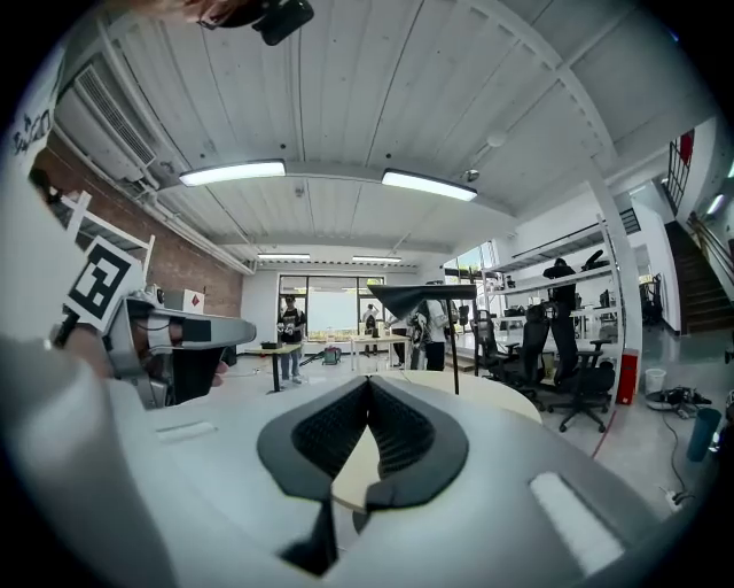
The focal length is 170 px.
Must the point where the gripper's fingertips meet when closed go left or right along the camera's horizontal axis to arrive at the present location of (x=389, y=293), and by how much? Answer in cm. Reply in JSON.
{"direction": "right", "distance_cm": 5.5}

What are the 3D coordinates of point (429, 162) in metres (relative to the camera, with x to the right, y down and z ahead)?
(0.611, -1.367, 1.492)

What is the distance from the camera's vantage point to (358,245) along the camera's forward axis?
10.621 ft

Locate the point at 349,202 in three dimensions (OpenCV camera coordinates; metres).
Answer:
(-0.292, -1.250, 2.195)

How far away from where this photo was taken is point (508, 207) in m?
2.04

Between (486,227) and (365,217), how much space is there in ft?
7.15

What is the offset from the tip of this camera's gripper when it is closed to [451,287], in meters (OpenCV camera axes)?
(0.222, -0.070, 0.330)

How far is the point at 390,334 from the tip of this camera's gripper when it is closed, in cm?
312.9

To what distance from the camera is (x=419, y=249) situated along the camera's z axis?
3480 millimetres

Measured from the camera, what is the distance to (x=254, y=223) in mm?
2425

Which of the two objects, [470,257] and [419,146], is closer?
[419,146]

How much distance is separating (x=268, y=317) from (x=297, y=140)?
402.7cm

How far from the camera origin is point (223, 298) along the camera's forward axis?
3.27 metres

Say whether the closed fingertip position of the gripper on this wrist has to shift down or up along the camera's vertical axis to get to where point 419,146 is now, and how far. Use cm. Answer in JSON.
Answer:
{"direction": "up", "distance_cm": 144.5}

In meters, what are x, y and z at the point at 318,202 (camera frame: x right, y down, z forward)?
(-0.712, -1.245, 2.142)

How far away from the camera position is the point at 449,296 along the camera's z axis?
0.44 metres

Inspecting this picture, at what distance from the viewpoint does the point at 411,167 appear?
1575mm

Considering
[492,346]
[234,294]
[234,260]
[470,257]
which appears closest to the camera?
[492,346]

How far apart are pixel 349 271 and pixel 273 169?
10.739 ft

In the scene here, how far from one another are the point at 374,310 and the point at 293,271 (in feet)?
7.64

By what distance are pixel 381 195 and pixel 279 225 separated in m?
1.77

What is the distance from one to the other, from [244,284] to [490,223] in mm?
5767

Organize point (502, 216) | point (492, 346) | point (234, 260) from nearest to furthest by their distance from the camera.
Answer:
point (492, 346)
point (502, 216)
point (234, 260)

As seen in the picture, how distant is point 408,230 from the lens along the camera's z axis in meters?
2.95

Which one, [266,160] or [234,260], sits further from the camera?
[234,260]

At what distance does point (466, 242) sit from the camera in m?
3.19
